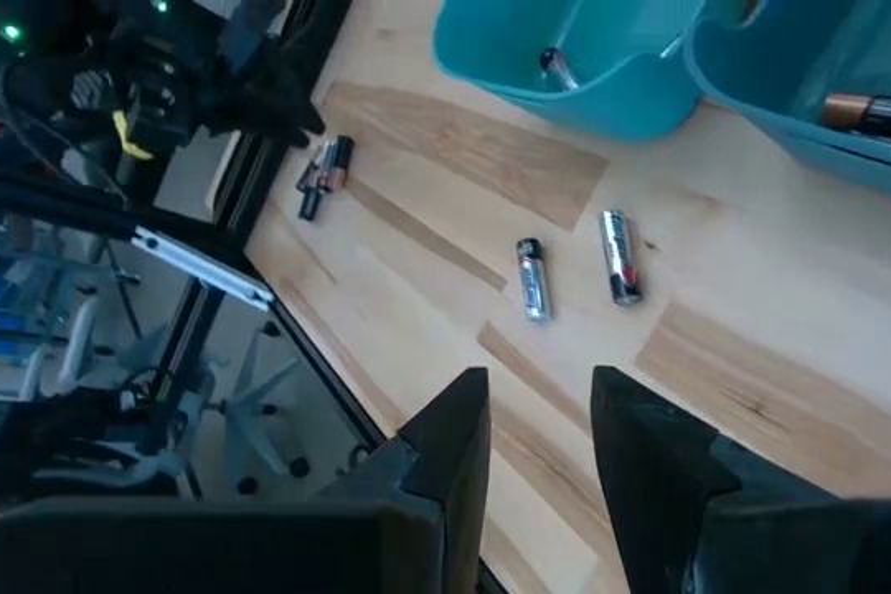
Operator: Measure the gap from the fingertips to the silver-and-black battery at <528, 248>. In centimetres, please. No need to be exact.
Robot: about 21 cm
